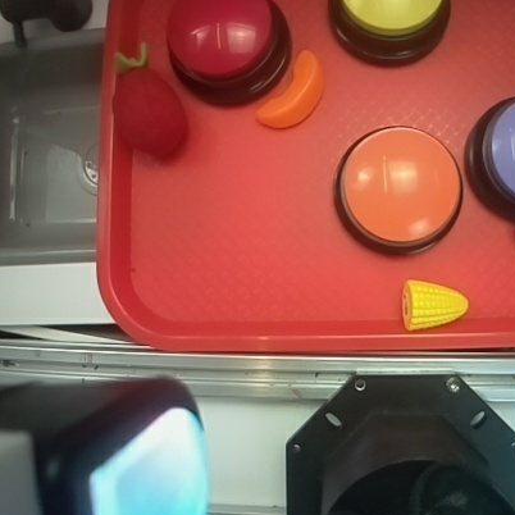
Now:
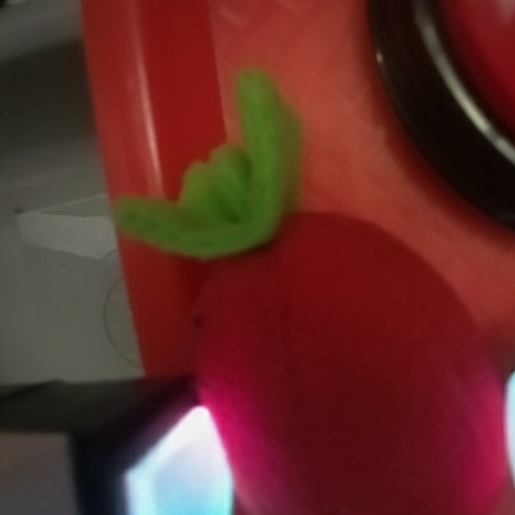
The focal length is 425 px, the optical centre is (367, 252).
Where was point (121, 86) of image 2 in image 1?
[112, 50]
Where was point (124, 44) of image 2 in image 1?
[115, 42]
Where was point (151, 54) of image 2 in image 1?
[120, 45]
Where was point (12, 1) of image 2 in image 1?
[84, 29]
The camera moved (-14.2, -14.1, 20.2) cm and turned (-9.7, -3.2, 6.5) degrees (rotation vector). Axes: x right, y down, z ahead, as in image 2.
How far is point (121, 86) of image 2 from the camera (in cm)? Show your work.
Same point in image 1: (112, 50)
Lens distortion: too large to triangulate
Depth by eye ~ 6.1 cm
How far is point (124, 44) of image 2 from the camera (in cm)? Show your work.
Same point in image 1: (115, 42)
Lens distortion: too large to triangulate
Depth by eye ~ 6.1 cm
